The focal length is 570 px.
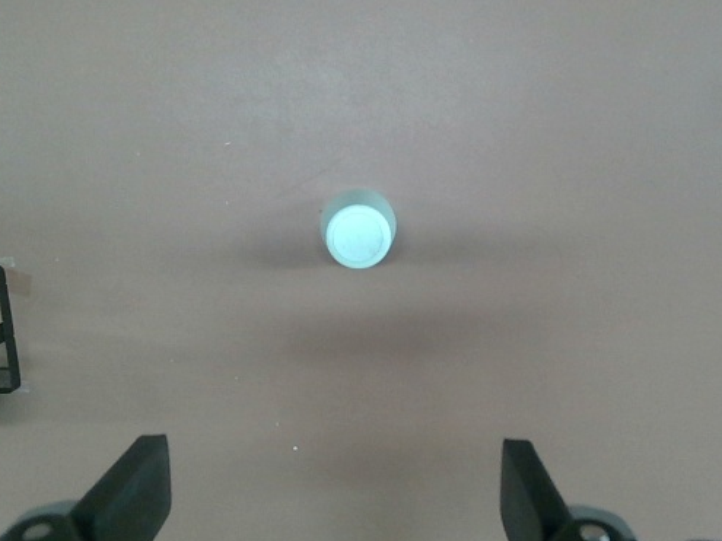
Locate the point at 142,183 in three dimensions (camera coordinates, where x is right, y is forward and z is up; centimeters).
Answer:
(-21.5, 55.8, 8.6)

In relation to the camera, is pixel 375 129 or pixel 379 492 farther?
pixel 379 492

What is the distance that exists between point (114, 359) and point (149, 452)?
1.628 ft

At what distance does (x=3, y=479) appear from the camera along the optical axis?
616 millimetres

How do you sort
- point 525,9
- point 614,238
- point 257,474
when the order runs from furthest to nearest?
point 257,474 > point 614,238 > point 525,9

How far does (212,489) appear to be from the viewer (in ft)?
2.037

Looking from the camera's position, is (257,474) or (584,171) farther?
(257,474)

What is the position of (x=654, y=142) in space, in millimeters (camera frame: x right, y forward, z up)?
(294, 549, 129)

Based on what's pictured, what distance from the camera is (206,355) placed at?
59.2cm

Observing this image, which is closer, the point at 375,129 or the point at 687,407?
the point at 375,129

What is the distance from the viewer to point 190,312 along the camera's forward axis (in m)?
0.583

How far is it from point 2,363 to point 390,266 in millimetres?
408

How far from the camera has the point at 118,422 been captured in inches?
23.85

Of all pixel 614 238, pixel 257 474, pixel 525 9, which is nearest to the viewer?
pixel 525 9

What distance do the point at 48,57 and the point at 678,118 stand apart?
0.617m

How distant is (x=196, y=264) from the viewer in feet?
1.883

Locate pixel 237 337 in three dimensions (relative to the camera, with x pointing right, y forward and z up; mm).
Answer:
(-127, 589, -69)

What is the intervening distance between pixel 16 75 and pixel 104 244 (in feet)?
0.587

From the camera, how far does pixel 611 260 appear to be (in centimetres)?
57.3

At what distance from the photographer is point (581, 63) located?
1.753 feet

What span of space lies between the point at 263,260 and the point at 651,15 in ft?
1.477

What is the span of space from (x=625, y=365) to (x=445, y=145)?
30.3 cm

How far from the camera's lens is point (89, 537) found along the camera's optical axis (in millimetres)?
117
